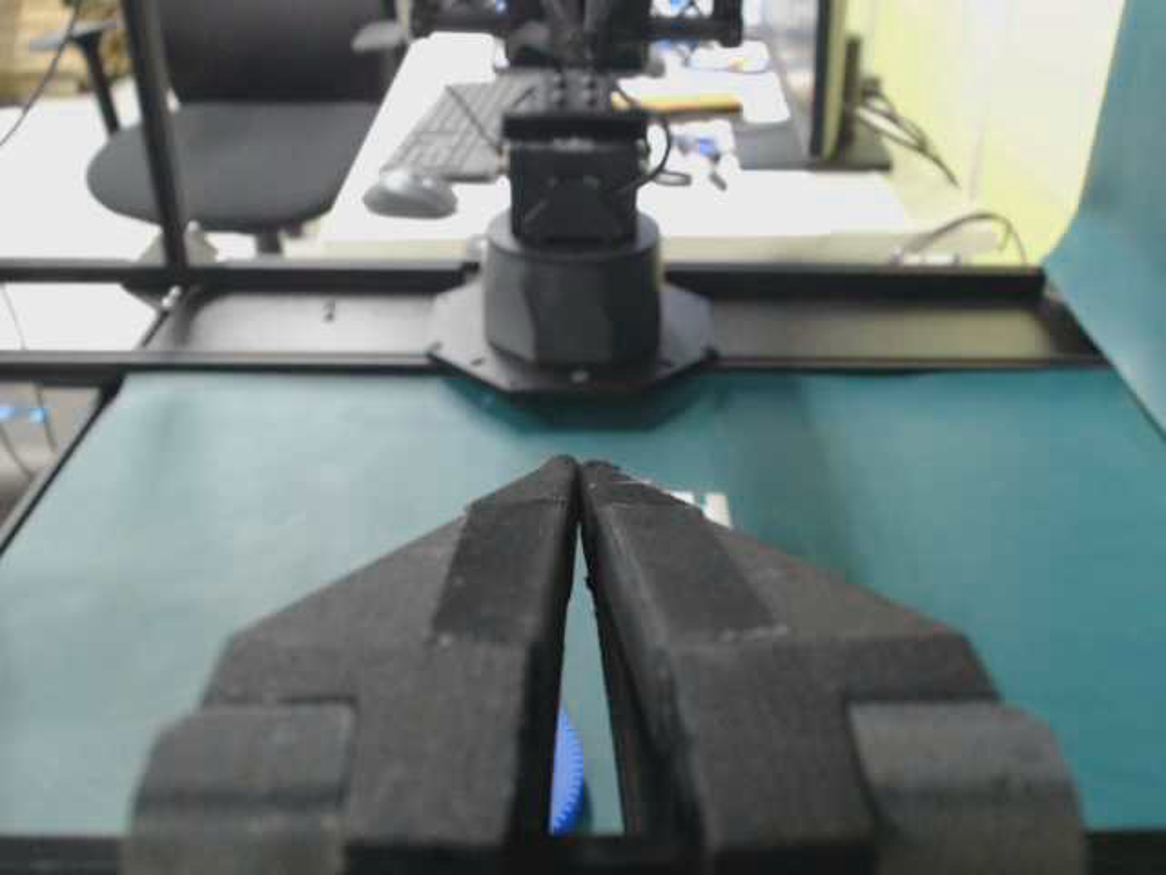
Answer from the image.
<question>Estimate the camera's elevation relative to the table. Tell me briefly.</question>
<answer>The camera is at 35.9 centimetres.</answer>
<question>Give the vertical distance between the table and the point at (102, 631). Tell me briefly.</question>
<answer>It's 0.0 centimetres up.</answer>
